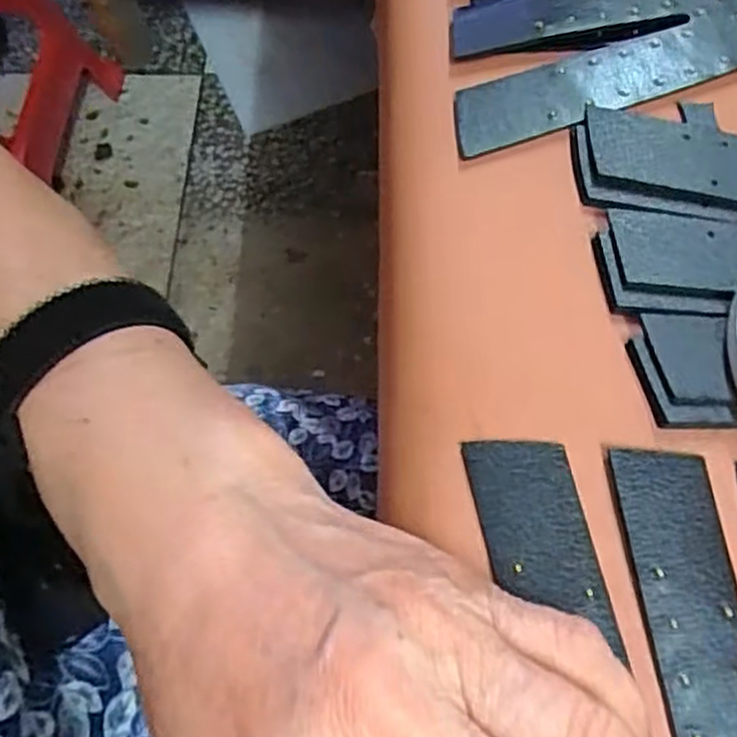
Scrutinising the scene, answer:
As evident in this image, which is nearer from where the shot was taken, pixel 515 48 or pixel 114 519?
pixel 114 519

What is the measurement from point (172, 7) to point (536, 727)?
4.756 ft

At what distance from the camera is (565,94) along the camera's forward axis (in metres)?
0.24

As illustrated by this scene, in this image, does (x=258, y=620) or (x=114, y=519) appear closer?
(x=258, y=620)

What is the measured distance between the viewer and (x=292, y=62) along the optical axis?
55.91 inches

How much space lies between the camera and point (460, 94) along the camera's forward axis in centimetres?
25.0

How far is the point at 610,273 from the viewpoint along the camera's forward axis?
0.721ft

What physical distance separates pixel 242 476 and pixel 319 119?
120.3 cm

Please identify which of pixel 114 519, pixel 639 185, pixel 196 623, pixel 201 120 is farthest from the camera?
pixel 201 120

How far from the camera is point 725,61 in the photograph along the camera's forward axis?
23.9 cm

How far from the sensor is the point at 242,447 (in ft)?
0.68

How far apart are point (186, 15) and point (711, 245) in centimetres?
136.2

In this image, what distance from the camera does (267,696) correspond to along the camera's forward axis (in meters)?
0.16

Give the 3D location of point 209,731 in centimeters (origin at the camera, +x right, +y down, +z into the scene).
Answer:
(-2.9, 6.8, 16.4)

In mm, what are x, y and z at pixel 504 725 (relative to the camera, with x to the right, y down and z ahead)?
(27, 67, 154)

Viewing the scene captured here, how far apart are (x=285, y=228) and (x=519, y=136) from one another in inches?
37.25

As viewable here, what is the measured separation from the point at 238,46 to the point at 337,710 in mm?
1442

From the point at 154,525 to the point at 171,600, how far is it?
0.064 ft

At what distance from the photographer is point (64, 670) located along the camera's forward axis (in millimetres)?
268

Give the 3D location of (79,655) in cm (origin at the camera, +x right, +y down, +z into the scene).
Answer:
(-9.0, 8.8, 27.2)

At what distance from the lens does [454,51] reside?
257 millimetres

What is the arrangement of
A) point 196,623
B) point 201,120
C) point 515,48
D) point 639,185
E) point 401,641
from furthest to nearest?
point 201,120, point 515,48, point 639,185, point 196,623, point 401,641

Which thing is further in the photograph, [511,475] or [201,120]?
[201,120]
